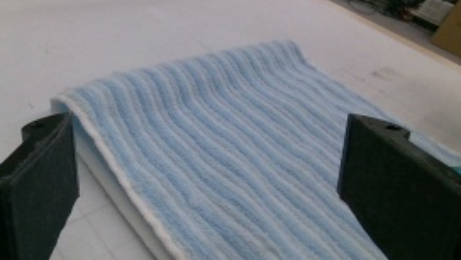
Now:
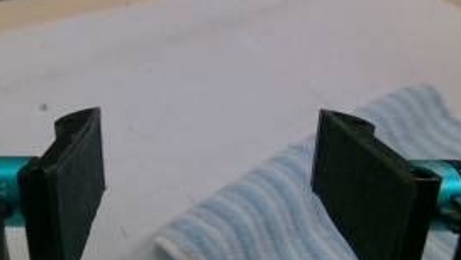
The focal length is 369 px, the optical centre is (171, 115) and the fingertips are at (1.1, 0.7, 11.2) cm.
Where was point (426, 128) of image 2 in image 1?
[284, 66]
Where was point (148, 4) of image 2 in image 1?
out of view
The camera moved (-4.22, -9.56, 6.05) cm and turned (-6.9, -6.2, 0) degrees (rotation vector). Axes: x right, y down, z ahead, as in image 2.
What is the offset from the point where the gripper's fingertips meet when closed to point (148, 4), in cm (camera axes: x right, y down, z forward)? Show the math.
In image 1: out of view, so can't triangulate
Depth ≈ 34.6 cm
Right of the camera = (x - centre x) · depth / focal length = (148 - 171) · 34.6 / 369 = -2.2 cm
Down from the camera = (y - centre y) · depth / focal length = (4 - 115) · 34.6 / 369 = -10.4 cm
From the fingertips = (right, down, depth) - fingertips = (-2.2, -10.4, 34.6) - (1.1, 0.7, 11.2) = (-3.3, -11.1, 23.4) cm
Between the fingers? no
